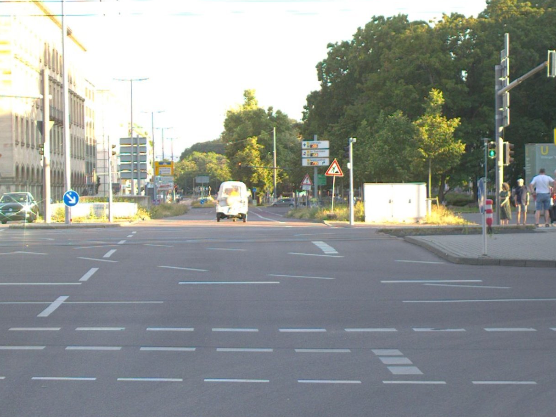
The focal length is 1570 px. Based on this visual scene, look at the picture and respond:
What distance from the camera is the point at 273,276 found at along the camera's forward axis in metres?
24.4

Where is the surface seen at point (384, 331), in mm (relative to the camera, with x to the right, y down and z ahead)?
(1114, 1274, 16482)

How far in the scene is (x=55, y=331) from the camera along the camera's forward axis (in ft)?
53.3

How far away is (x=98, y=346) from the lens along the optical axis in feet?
48.9

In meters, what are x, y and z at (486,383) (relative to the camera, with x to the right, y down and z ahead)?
(1.66, 1.38, 12.58)

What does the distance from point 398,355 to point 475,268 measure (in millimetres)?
11346

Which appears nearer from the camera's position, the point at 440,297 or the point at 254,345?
the point at 254,345

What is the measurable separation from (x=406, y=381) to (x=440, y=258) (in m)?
15.6

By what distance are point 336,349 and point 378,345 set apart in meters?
0.54

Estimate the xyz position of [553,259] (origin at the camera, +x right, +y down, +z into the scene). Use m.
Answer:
(4.48, 0.83, 25.83)

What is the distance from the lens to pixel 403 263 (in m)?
26.9

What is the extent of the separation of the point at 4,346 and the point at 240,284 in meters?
8.22

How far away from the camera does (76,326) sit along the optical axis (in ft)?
55.0

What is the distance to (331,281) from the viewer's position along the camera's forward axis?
23380 millimetres

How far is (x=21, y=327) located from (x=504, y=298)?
6.72 meters

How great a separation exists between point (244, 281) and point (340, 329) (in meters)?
6.60

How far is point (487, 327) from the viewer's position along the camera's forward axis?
16845 millimetres

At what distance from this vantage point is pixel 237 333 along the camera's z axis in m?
16.2

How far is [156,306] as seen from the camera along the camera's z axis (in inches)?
753
